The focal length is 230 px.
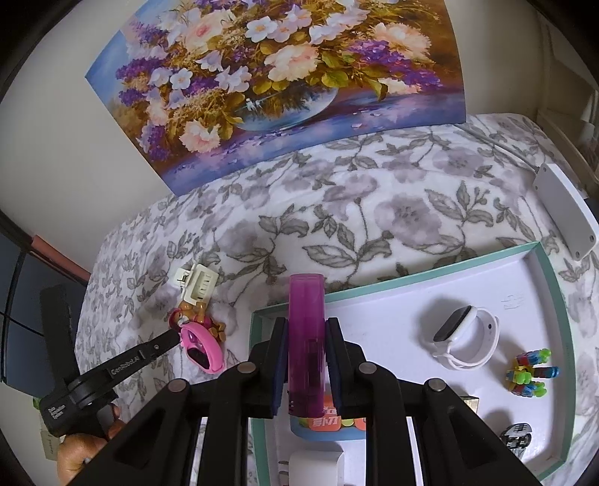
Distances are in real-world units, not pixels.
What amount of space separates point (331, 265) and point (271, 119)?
0.25 m

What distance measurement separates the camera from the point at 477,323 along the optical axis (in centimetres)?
15.6

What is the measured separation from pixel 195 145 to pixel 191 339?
336 mm

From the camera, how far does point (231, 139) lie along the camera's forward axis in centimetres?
34.2

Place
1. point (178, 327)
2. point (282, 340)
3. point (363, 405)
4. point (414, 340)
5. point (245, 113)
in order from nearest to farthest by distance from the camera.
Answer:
point (363, 405) → point (282, 340) → point (414, 340) → point (178, 327) → point (245, 113)

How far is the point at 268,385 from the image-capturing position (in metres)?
0.07

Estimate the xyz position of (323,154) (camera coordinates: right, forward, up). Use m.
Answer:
(0.030, 0.325, 0.167)

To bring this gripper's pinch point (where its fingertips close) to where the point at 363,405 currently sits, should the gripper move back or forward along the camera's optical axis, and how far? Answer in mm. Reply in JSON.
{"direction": "back", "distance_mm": 68}

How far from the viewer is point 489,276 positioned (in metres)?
0.17

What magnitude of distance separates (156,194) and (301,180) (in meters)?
0.43

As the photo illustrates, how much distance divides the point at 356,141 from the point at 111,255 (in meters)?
0.72

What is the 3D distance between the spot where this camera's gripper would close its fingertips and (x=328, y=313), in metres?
0.09

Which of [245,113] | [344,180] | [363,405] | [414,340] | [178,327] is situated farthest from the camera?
[245,113]

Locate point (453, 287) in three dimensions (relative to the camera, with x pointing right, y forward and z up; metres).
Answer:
(0.138, 0.178, -0.022)

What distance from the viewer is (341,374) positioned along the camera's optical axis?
7.2cm

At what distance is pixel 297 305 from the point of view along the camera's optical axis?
0.362 feet

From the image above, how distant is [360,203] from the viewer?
0.839 feet

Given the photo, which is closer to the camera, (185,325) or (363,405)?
(363,405)

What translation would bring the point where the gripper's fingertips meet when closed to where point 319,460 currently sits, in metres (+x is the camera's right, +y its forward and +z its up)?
(0.012, 0.006, -0.124)

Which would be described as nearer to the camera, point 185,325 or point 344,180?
point 185,325

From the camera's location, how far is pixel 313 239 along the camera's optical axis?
26.2 cm

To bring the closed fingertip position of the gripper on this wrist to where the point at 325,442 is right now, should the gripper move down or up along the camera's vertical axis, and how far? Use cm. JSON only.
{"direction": "down", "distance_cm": 12.4}

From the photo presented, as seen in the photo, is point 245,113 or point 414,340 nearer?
point 414,340

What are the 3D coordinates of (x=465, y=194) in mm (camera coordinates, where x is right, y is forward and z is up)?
(186, 208, 79)

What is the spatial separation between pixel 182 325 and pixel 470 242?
1.042 feet

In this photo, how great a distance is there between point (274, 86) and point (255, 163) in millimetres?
150

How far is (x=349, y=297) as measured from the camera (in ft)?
0.65
